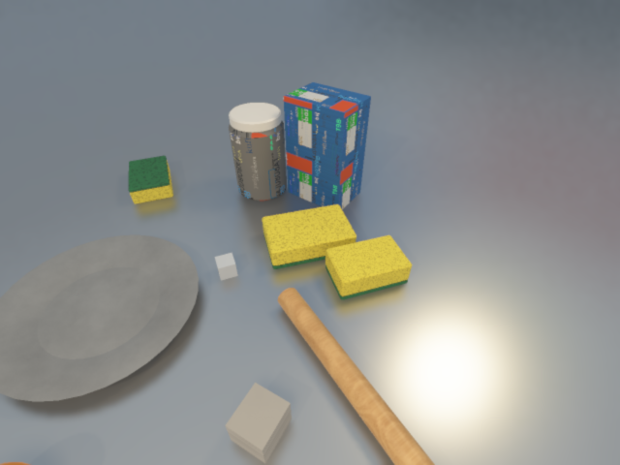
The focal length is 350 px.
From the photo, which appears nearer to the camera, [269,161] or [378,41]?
[269,161]

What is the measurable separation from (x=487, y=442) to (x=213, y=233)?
0.394 metres

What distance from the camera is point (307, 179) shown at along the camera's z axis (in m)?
0.535

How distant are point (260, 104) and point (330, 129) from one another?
0.432 feet

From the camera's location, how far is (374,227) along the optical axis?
512 mm

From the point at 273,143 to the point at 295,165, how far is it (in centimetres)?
5.0

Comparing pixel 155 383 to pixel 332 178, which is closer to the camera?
pixel 155 383

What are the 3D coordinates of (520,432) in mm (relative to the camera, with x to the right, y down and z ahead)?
(183, 173, 305)

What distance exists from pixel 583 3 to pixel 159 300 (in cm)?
265.7

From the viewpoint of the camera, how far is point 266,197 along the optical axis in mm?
550

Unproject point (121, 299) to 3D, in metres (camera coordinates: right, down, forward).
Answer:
(-0.219, 0.078, 0.408)

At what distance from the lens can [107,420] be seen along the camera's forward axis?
1.026ft

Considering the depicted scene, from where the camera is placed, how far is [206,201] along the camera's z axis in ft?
1.840

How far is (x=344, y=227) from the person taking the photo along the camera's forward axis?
0.463m

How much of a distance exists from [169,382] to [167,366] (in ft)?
0.056

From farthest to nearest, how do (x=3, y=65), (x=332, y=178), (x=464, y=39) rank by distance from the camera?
(x=464, y=39), (x=3, y=65), (x=332, y=178)

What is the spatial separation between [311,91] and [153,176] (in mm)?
283

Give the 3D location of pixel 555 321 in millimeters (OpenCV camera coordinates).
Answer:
(273, 98, 391)

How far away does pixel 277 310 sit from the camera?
402mm

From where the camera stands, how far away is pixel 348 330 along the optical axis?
1.253 feet

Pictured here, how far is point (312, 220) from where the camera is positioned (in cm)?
47.3

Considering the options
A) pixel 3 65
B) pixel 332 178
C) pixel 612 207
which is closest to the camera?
pixel 332 178

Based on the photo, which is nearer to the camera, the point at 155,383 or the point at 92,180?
the point at 155,383
